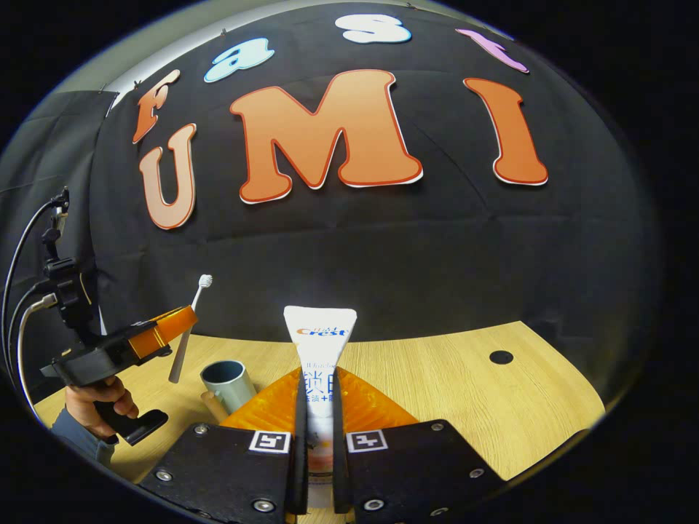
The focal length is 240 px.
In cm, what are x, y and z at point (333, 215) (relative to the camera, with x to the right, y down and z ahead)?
(-2.9, -10.0, 42.8)

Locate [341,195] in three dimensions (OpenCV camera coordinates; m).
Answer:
(-0.011, -0.139, 0.413)

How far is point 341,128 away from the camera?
1.198ft

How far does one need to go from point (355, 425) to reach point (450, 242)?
405mm

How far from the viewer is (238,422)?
0.217 feet

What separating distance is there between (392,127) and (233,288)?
0.532 metres

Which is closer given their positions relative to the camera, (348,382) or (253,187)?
(348,382)

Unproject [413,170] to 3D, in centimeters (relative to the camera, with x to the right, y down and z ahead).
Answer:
(11.8, -18.2, 37.5)

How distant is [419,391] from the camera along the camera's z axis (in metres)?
0.325

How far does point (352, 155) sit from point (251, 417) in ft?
1.412

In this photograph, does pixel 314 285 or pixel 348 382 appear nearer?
pixel 348 382

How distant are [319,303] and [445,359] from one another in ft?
0.996

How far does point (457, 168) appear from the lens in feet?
1.179

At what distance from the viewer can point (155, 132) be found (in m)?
0.401

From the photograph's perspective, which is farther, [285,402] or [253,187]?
[253,187]

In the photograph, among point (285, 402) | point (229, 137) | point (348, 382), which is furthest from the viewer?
point (229, 137)

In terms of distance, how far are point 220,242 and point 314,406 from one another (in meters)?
0.495

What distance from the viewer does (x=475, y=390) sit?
0.959 feet

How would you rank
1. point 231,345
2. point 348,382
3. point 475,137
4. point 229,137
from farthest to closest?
point 231,345 > point 229,137 > point 475,137 > point 348,382

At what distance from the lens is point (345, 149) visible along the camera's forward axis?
0.380 metres

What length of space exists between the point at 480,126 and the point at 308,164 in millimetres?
357

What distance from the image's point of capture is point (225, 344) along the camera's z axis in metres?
0.530

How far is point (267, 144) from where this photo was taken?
39.4 centimetres
